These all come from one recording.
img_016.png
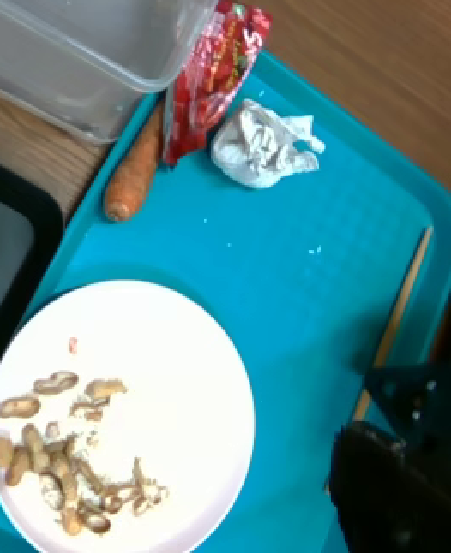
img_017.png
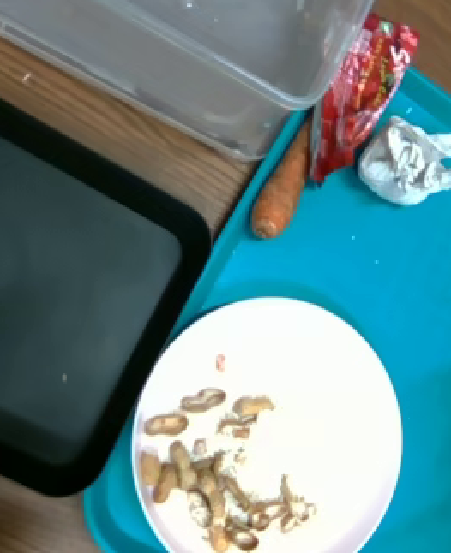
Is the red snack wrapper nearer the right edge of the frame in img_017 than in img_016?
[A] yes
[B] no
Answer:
A
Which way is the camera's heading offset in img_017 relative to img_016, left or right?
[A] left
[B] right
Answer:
A
